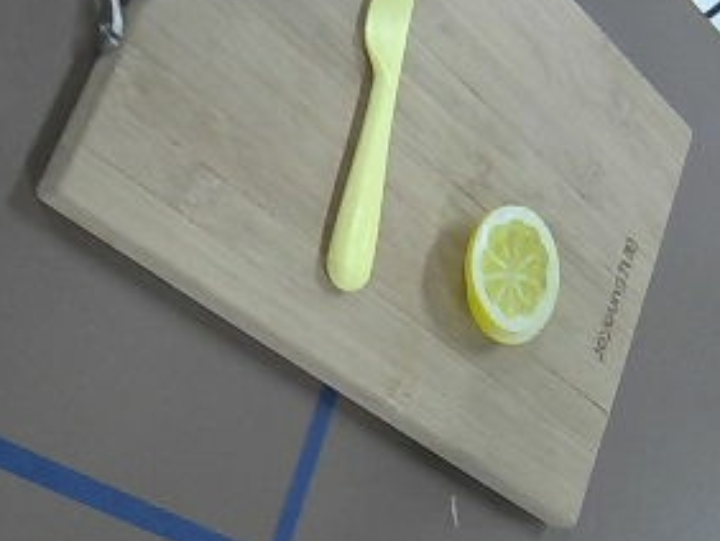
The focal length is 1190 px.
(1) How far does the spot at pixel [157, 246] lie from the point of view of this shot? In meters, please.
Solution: Approx. 0.436 m.
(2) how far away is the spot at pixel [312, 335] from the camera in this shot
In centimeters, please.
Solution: Approx. 48.6 cm.
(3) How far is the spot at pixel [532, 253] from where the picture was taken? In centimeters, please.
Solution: Approx. 55.6 cm.
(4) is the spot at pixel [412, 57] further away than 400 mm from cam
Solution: Yes.
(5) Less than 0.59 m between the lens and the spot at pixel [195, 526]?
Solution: Yes.
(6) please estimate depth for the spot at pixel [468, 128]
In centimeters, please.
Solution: Approx. 55.7 cm.
